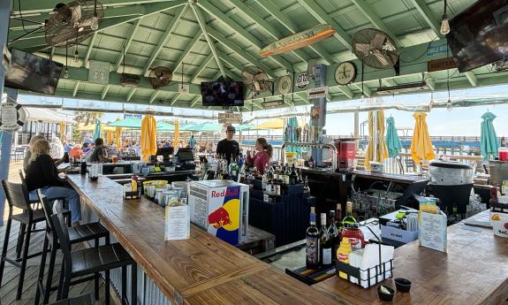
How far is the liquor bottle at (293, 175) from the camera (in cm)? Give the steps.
Edges: (293, 163), (293, 184)
Real span ~ 22.9 cm
Span in the image = 184 - 163 = 21 px
Focal length ~ 280 px
Depth = focal length * real span / span in the image = 280 * 22.9 / 21 = 305.3 cm
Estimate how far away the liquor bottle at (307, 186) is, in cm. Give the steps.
Edges: (304, 176), (308, 194)
Real span ~ 20.4 cm
Span in the image = sqrt((308 - 304)**2 + (194 - 176)**2) = 18 px
Depth = focal length * real span / span in the image = 280 * 20.4 / 18 = 317.3 cm
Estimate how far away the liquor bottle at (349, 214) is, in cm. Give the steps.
Edges: (347, 201), (353, 225)
Real span ~ 15.6 cm
Span in the image = sqrt((353 - 347)**2 + (225 - 201)**2) = 25 px
Depth = focal length * real span / span in the image = 280 * 15.6 / 25 = 174.7 cm
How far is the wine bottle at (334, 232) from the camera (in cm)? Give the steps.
Edges: (329, 213), (336, 257)
Real span ~ 25.0 cm
Span in the image = sqrt((336 - 329)**2 + (257 - 213)**2) = 45 px
Depth = focal length * real span / span in the image = 280 * 25.0 / 45 = 155.6 cm
